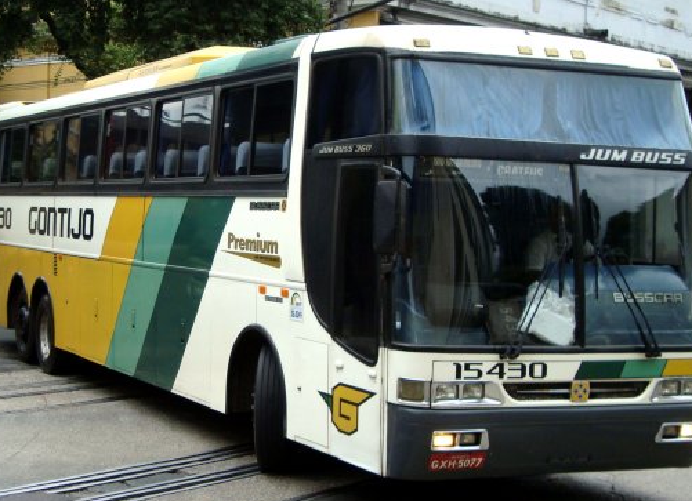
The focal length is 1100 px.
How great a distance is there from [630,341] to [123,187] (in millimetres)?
5683

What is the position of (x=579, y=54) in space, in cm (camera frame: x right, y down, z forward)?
(155, -130, 733)

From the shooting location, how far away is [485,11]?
2740 centimetres

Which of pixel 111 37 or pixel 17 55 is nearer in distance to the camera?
pixel 111 37

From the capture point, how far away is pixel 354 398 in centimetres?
694

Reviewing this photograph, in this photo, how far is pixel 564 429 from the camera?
6682mm

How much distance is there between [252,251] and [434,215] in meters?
2.15

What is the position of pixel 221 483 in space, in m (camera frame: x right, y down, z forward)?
(-0.90, 1.70, 7.98)

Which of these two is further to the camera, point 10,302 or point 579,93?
point 10,302

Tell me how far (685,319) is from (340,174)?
2399 millimetres

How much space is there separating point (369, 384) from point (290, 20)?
1571 cm

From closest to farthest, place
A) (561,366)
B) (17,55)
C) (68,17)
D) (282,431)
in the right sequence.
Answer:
1. (561,366)
2. (282,431)
3. (68,17)
4. (17,55)

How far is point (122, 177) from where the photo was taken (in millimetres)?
10872

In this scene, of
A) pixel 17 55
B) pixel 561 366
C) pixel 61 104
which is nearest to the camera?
pixel 561 366

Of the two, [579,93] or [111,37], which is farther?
[111,37]

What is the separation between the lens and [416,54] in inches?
271

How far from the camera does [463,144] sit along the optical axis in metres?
6.68

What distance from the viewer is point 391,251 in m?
6.49

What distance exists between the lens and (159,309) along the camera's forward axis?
32.9 ft

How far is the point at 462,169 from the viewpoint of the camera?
21.9 feet

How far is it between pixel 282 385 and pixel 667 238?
2.86 metres

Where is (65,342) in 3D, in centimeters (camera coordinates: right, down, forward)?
(-317, 105, 1234)

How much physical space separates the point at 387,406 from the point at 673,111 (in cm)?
286
